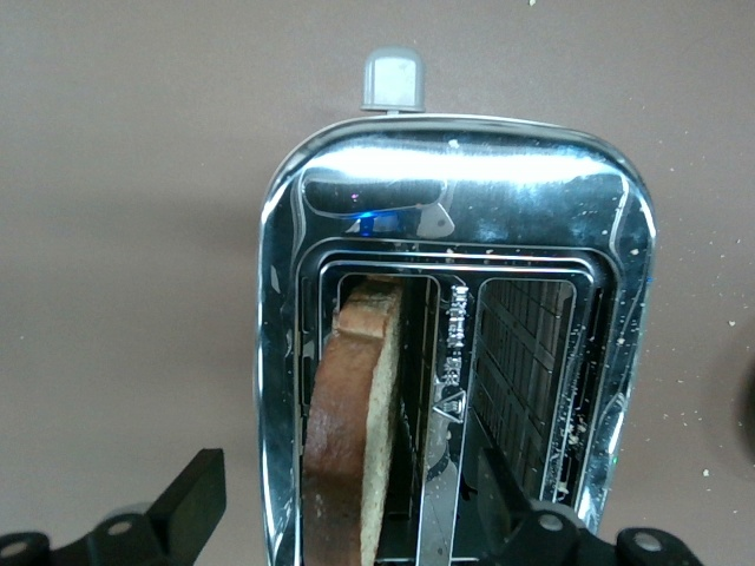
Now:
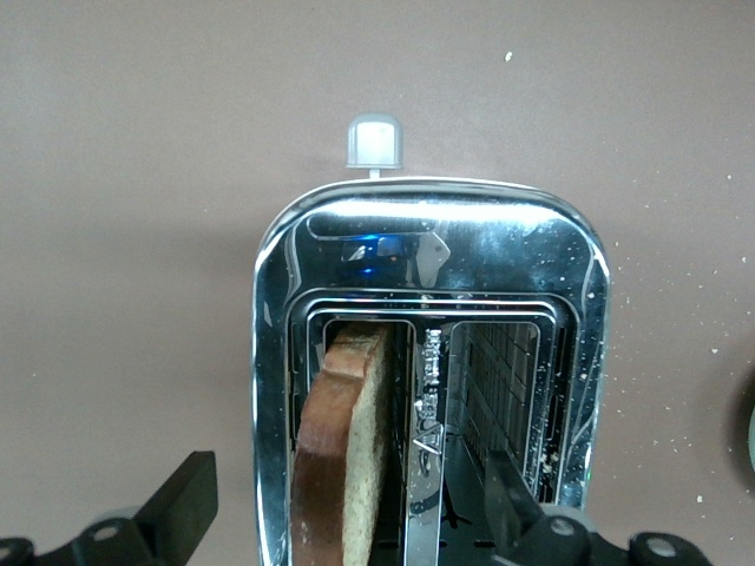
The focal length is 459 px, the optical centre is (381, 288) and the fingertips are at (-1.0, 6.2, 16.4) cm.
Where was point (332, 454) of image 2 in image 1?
[351, 420]
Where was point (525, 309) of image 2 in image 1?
[560, 266]
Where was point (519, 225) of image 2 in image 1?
[561, 171]
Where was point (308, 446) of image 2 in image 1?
[323, 411]
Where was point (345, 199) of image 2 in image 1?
[365, 136]
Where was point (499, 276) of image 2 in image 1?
[535, 228]
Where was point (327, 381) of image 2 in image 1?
[343, 340]
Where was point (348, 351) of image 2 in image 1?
[365, 309]
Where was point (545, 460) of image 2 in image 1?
[572, 431]
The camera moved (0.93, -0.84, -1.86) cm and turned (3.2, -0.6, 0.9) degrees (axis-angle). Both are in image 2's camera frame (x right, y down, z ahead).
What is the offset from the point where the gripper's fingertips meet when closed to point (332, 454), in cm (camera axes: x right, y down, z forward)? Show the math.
Match in image 1: (351, 420)
Lens distortion: small
Without the rotation = (351, 420) rotated by (-3.2, 0.6, -0.9) degrees = (358, 449)
Disparity in x = 358 - 332 = 26 px
Pixels from centre = 358 - 381 = -23 px
Depth = (focal length * move right - pixels from centre * move ahead) / disparity = (459 * 0.93 - (-23) * (-1.86)) / 26 = (426.87 - 42.78) / 26 = 384.09 / 26 = 14.8 cm
Right of the camera = (x - centre x) * depth / focal length = (332 - 381) * 14.8 / 459 = -1.6 cm
Down from the camera = (y - centre y) * depth / focal length = (454 - 288) * 14.8 / 459 = 5.4 cm
Offset = (right, down, depth) - fingertips = (-1.6, 5.4, 14.8) - (-1.0, 6.2, 16.4) = (-0.6, -0.8, -1.6) cm
Between the fingers? yes
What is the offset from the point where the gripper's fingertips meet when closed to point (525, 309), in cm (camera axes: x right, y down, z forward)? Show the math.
Match in image 1: (560, 266)
Lens distortion: small
Without the rotation = (560, 266) rotated by (-3.2, 0.6, -0.9) degrees = (565, 289)
Disparity in x = 565 - 525 = 40 px
Pixels from centre = 565 - 381 = 184 px
Depth = (focal length * move right - pixels from centre * move ahead) / disparity = (459 * 0.93 - 184 * (-1.86)) / 40 = (426.87 - (-342.24)) / 40 = 769.11 / 40 = 19.2 cm
Right of the camera = (x - centre x) * depth / focal length = (525 - 381) * 19.2 / 459 = 6.0 cm
Down from the camera = (y - centre y) * depth / focal length = (309 - 288) * 19.2 / 459 = 0.9 cm
Offset = (right, down, depth) - fingertips = (6.0, 0.9, 19.2) - (-1.0, 6.2, 16.4) = (7.0, -5.3, 2.8) cm
Between the fingers? no
